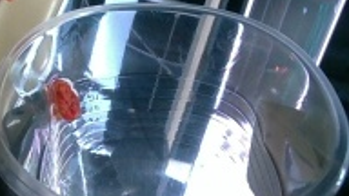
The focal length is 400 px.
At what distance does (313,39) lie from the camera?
1.855m

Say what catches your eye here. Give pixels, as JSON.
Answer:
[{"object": "clear plastic cup", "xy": [164, 135]}]

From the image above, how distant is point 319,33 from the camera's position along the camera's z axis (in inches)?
72.85

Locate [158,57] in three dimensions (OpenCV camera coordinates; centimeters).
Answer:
(-0.5, -1.3, 12.6)

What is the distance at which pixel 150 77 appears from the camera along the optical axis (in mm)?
130

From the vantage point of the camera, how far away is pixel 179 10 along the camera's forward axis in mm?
115

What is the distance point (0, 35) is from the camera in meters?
0.148

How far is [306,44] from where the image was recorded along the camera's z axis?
186.3cm

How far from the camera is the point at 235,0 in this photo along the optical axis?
6.245 feet

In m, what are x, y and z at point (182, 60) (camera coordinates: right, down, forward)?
(0.002, -0.012, 0.127)

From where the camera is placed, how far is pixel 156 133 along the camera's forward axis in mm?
144
